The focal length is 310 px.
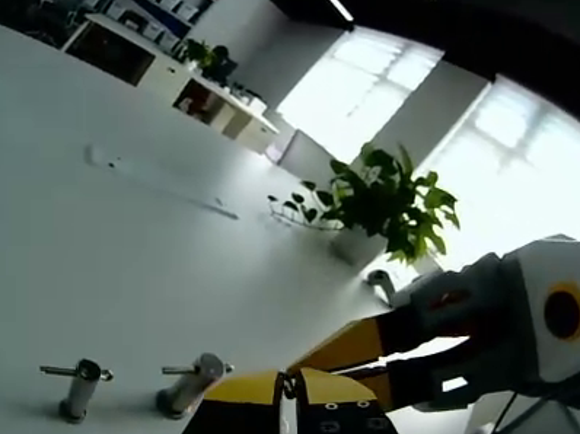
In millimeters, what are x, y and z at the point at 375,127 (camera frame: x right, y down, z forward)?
(992, -1050, 3409)

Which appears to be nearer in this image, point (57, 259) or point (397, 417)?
point (57, 259)

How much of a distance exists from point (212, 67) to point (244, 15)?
2073 mm

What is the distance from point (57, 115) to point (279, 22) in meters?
5.79

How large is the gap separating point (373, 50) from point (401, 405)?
4.55 meters

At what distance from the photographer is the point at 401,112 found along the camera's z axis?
9.697 ft

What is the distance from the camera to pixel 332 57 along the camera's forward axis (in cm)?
421.3

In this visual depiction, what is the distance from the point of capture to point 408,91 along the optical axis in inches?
128.76

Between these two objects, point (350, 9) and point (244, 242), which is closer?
point (244, 242)

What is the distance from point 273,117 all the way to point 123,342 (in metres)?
4.60

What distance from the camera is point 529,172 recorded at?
2125 millimetres

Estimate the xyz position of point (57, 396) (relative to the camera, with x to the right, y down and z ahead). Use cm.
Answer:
(-14.9, 11.3, 13.0)

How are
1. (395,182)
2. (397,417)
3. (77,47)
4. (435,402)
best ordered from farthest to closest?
(77,47) > (395,182) > (397,417) > (435,402)

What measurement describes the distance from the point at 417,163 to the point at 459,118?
2.155 feet

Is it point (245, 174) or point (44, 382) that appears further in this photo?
point (245, 174)

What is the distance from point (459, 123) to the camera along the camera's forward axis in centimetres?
258.0

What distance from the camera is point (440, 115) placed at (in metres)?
2.69

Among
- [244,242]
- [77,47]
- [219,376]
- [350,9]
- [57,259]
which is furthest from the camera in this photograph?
[350,9]

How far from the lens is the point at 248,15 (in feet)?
15.21

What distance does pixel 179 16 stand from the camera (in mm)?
4040

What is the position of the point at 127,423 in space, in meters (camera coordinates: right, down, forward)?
(-0.110, 0.138, 0.153)

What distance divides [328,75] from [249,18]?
2.03m

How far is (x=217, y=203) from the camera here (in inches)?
22.65
